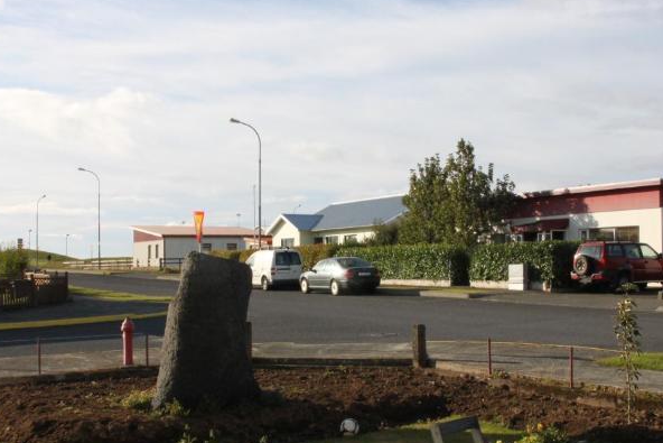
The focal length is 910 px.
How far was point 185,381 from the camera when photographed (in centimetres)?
1034

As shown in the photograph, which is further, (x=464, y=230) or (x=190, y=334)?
(x=464, y=230)

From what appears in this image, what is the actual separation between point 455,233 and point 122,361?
28.8 meters

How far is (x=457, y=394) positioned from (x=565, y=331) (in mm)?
8880

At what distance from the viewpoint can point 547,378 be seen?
12.1 meters

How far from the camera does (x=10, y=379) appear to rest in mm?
12506

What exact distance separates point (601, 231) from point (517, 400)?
2961 centimetres

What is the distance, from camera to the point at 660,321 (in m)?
21.6

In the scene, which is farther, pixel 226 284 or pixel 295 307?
pixel 295 307

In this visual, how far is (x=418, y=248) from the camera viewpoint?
134ft

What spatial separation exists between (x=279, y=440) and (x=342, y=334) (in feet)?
33.2

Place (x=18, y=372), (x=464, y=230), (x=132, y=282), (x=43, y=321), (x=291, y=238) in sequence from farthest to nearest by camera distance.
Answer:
(x=291, y=238) > (x=132, y=282) > (x=464, y=230) > (x=43, y=321) > (x=18, y=372)

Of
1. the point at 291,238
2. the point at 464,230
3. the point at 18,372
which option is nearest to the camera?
the point at 18,372

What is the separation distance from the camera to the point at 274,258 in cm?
3901

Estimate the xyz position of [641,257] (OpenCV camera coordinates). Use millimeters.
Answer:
(11080, 1290, 32548)

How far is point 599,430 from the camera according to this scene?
30.0ft

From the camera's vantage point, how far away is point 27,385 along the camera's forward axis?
40.6ft

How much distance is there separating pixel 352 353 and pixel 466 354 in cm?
197

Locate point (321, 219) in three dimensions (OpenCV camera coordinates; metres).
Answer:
(-0.72, -0.14, 70.43)

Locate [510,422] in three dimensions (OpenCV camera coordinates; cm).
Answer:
(200, 225, 1012)

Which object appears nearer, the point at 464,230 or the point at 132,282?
the point at 464,230

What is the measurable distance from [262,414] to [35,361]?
6563 mm

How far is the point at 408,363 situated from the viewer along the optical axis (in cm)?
1423
